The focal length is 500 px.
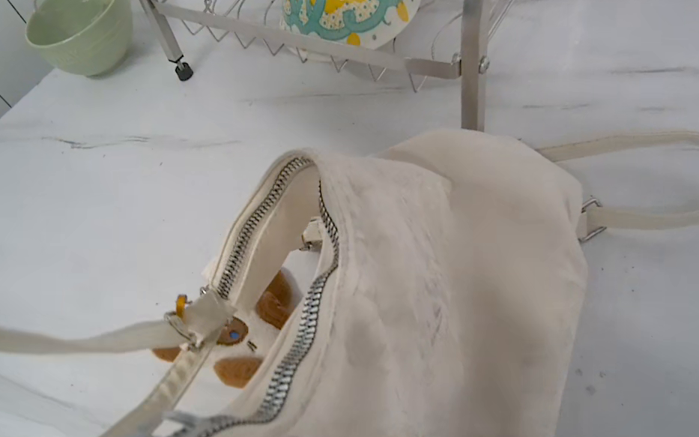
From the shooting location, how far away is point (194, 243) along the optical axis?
0.405 metres

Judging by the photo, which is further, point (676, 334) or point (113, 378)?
point (113, 378)

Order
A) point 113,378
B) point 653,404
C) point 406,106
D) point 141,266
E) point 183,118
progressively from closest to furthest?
point 653,404 → point 113,378 → point 141,266 → point 406,106 → point 183,118

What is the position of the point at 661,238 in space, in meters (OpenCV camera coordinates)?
(0.191, 0.013, 0.328)

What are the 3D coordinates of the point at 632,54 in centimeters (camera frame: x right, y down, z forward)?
(21.1, -11.3, 40.9)

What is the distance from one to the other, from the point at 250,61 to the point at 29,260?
0.275 meters

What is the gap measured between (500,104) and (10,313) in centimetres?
43.9

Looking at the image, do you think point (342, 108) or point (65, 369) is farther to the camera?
point (342, 108)

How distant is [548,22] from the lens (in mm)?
446

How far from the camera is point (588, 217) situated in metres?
0.345

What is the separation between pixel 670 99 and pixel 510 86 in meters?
0.107

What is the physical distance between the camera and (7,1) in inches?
22.94

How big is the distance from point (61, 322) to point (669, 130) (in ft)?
1.544

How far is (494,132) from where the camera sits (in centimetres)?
39.9

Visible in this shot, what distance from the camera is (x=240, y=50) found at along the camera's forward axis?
52.4cm

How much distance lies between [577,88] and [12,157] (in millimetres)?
548

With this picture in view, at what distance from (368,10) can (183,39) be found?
0.871 feet

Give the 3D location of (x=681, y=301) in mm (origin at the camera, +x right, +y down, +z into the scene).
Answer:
(190, 46, 305)

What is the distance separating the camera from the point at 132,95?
52.6cm

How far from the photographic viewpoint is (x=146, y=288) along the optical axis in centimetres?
39.0

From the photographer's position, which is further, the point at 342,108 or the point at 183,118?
the point at 183,118

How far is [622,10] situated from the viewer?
43.5 centimetres

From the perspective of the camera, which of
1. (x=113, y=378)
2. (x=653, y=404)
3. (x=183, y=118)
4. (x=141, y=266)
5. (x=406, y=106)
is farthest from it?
(x=183, y=118)
